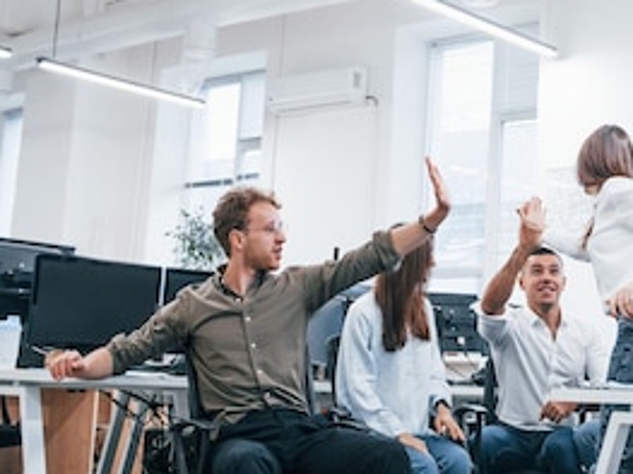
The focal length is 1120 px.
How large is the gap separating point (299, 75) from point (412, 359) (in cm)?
592

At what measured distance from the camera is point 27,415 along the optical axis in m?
3.28

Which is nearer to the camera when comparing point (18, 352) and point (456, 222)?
point (18, 352)

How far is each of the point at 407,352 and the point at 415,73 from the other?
18.2ft

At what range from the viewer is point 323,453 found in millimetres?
2857

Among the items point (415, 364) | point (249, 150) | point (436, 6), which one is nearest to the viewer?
point (415, 364)

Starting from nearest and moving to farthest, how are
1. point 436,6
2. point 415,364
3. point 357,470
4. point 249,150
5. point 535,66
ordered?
point 357,470 < point 415,364 < point 436,6 < point 535,66 < point 249,150

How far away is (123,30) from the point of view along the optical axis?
367 inches

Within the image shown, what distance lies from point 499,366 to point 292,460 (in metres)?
1.13

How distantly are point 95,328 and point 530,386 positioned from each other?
145 centimetres

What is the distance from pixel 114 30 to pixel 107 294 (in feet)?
19.3

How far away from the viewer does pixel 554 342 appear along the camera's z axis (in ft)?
12.5

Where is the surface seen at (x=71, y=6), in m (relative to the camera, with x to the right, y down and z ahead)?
(-2.15, -2.05, 10.42)

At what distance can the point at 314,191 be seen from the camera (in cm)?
894

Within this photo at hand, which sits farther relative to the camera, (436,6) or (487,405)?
(436,6)

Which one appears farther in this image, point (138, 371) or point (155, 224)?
point (155, 224)

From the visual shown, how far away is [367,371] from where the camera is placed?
11.1 feet

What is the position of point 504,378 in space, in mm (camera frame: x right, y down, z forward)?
(631, 480, 3749)

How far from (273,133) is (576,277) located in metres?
3.42

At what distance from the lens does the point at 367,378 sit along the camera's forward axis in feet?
11.1

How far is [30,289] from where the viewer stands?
4107 millimetres

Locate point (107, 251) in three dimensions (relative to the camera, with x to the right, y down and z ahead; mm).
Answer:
(-1836, 129, 10403)

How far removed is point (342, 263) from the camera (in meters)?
3.00
